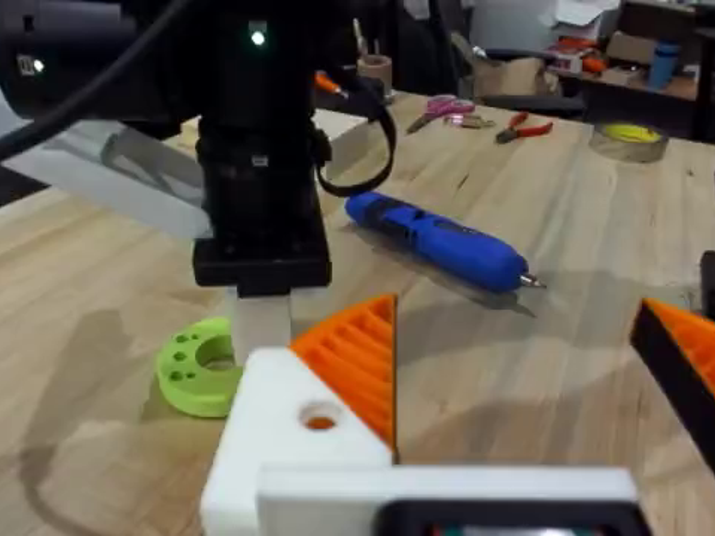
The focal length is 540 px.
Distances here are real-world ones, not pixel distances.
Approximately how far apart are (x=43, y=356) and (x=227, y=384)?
0.505ft

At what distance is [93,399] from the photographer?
37.6 centimetres

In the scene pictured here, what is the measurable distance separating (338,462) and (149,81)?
0.173 meters

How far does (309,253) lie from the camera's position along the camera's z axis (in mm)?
261

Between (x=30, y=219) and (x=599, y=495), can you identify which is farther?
(x=30, y=219)

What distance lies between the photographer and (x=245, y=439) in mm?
127

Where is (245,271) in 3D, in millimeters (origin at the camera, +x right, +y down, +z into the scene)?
(-52, 2, 258)

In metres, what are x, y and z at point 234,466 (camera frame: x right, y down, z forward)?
(-0.027, 0.043, 0.119)

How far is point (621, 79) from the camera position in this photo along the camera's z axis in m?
2.059

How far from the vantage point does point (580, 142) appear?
815mm

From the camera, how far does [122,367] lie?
0.402 metres

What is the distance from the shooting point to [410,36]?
148.1 cm

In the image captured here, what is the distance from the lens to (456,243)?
0.481m

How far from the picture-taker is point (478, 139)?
820mm

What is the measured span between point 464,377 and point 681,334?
23.6 centimetres

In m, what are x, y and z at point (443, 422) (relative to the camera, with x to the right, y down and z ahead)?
(0.058, 0.103, 0.359)

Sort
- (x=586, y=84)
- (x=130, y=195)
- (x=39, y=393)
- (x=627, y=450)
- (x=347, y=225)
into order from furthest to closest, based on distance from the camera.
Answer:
(x=586, y=84), (x=347, y=225), (x=39, y=393), (x=627, y=450), (x=130, y=195)

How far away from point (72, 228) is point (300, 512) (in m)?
0.551

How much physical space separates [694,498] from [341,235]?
37.5 centimetres

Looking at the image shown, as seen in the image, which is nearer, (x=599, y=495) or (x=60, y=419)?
(x=599, y=495)

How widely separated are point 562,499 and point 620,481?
13mm

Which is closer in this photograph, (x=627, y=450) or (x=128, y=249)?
(x=627, y=450)

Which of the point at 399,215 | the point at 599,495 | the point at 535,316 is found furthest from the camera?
the point at 399,215
